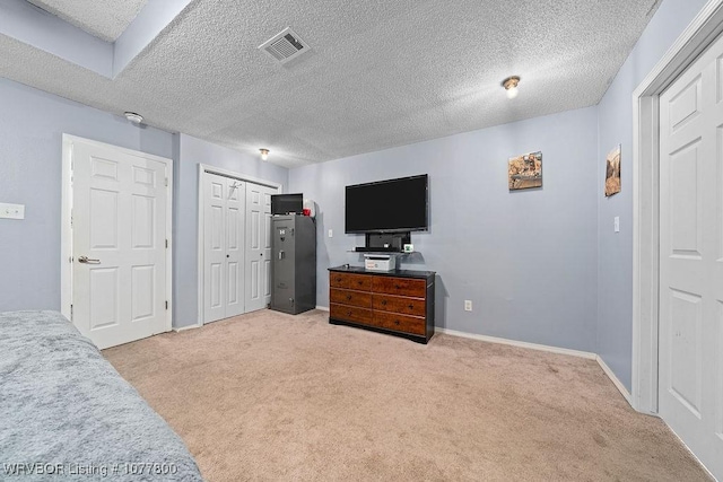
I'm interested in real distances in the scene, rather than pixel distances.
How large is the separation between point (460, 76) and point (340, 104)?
1072 mm

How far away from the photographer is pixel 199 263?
341 centimetres

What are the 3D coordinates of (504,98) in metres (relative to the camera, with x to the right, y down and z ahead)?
(1.30, -1.29, 2.44)

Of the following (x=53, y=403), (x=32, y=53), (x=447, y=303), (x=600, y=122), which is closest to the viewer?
(x=53, y=403)

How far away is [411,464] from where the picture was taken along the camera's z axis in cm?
133

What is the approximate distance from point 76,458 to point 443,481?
136 centimetres

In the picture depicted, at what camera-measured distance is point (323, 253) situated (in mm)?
4262

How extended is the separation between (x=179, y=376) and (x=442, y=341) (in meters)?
2.47

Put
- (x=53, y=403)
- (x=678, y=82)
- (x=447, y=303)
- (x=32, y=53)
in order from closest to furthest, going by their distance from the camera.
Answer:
(x=53, y=403), (x=678, y=82), (x=32, y=53), (x=447, y=303)

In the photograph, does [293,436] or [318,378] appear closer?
[293,436]

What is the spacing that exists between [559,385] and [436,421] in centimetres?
112

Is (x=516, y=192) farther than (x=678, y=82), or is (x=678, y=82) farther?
(x=516, y=192)

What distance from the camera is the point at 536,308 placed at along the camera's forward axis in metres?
2.74

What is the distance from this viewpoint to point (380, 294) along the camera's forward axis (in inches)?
125

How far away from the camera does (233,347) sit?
8.98ft

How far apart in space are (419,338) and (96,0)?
3647mm

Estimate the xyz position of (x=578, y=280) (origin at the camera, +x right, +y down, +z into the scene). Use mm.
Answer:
(2075, 377, 2562)

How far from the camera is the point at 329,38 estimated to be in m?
1.71

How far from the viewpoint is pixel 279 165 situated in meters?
4.47

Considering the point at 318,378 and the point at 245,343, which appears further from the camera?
the point at 245,343

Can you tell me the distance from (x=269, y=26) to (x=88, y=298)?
2946 mm

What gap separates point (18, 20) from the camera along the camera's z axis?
1720 mm

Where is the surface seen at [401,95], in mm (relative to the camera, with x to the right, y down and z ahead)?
(357, -1297, 2391)
